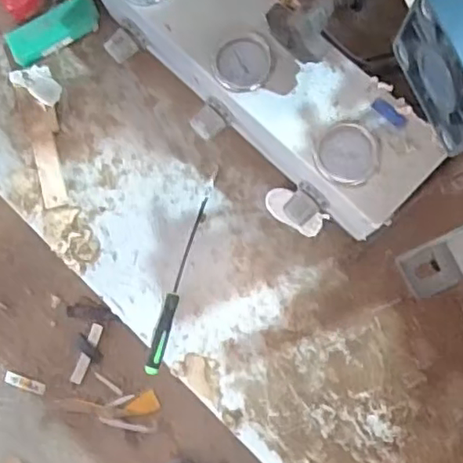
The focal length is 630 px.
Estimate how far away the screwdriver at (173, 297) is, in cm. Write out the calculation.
Edge pixels: (205, 196), (153, 375)
Physical span parallel to the image plane ≈ 20.3 cm
Apparent span = √((205 − 153)² + (375 − 196)²) = 186 px
Distance from the camera = focal length × physical span / apparent span = 630 × 20.3 / 186 = 68.8 cm
